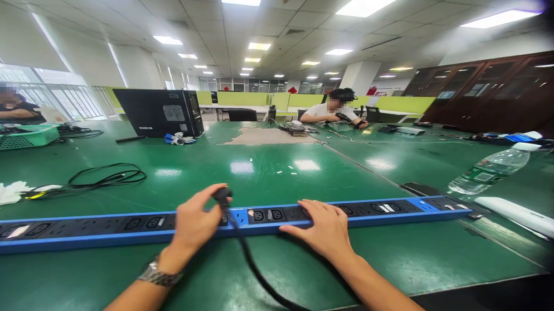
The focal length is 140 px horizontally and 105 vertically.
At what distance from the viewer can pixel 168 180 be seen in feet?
1.445

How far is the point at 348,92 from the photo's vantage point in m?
1.625

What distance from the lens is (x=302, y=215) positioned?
330 mm

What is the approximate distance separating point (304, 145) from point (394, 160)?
455mm

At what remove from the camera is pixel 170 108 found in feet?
2.546

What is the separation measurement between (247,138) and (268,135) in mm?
168

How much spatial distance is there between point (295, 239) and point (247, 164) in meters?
0.392

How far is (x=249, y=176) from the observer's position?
52.2 cm

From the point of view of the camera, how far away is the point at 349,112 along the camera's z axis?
67.42 inches

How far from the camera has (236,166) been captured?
0.583 metres

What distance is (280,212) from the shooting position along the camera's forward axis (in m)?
0.326

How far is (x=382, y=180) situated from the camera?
2.045ft

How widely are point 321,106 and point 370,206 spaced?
1732 mm

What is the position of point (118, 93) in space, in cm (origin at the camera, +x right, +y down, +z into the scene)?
(-87.4, -45.8, 66.0)

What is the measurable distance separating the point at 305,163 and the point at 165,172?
0.589 meters

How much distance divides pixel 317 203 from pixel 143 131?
3.874 feet

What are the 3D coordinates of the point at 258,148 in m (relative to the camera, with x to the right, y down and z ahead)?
(-0.109, -0.052, 0.806)

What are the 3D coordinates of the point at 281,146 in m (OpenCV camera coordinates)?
(0.022, -0.068, 0.870)
